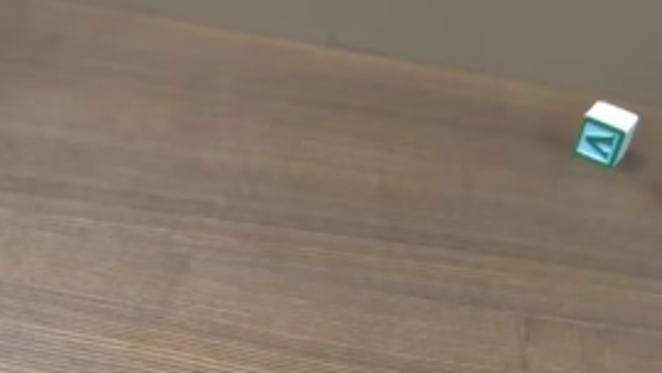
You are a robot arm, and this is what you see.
Q: Between the point at (84, 187) and the point at (133, 20), which is at greater depth?
A: The point at (133, 20).
Q: Straight-line distance, the point at (408, 217) to the point at (261, 342)? Report lengths in m.
A: Roughly 0.130 m.
Q: Is the point at (190, 55) more than 0.91 m from where the picture was taken?
A: No.
Q: Which is nearer to us in this shot, the point at (408, 217) or the point at (597, 175)?
A: The point at (408, 217).
